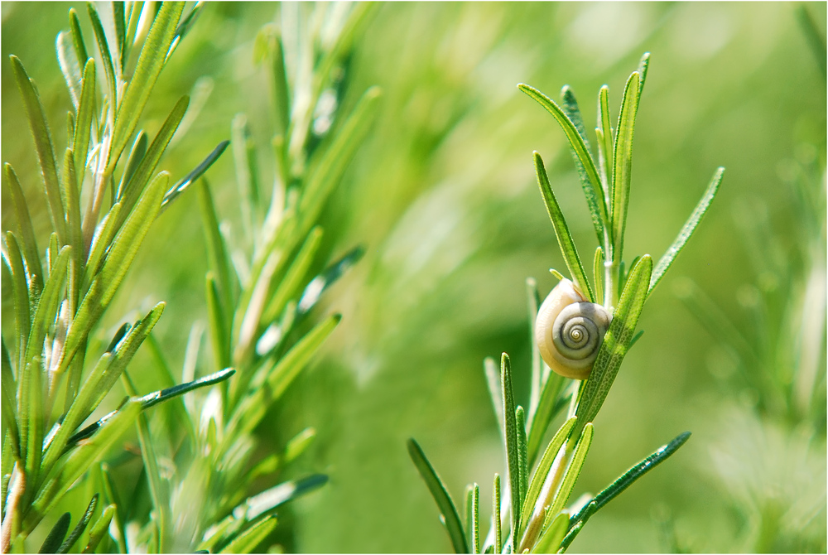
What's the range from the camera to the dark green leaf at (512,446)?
97 mm.
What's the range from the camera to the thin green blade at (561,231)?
101 mm.
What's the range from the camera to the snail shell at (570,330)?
102 mm.
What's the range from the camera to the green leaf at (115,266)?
97 mm.
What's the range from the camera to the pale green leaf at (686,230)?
102 mm.
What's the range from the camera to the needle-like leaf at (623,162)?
101 mm.
